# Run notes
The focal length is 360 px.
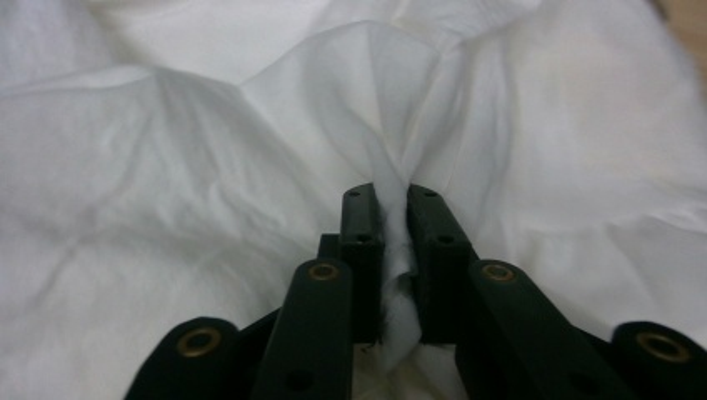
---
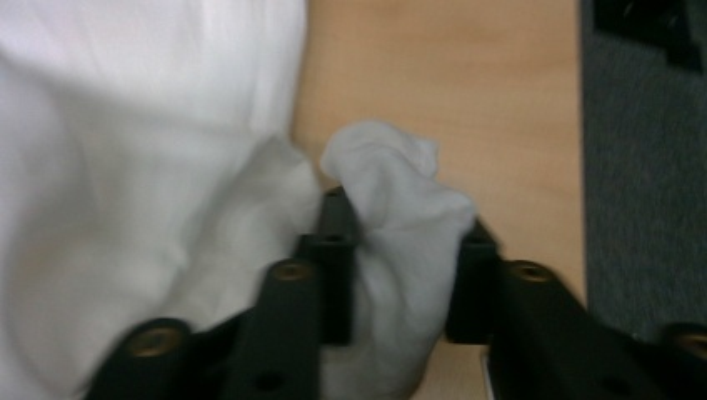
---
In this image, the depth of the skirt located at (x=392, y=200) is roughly 9.7 cm.
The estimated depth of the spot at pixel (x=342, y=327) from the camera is 7.9 cm.
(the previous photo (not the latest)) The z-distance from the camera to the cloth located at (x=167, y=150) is 16.9 cm.
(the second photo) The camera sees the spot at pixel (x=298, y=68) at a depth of 16.9 cm.
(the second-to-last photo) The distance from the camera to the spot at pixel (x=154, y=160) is 16.8 cm.
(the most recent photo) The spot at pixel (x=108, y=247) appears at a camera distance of 12.4 cm.
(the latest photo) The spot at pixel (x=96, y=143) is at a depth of 14.5 cm.
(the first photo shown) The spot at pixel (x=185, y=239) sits 14.7 cm from the camera.
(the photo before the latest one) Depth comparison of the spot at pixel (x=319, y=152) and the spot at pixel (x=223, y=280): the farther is the spot at pixel (x=319, y=152).
